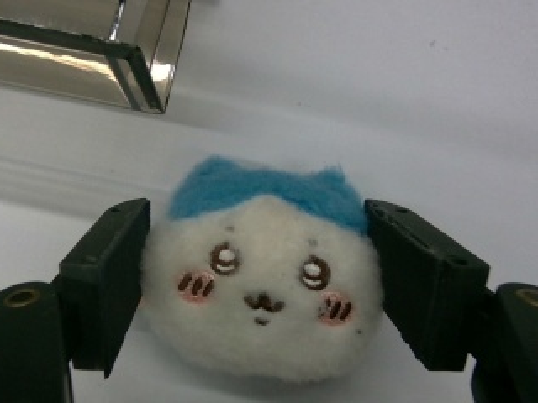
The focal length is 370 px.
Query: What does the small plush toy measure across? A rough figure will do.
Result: 2 inches
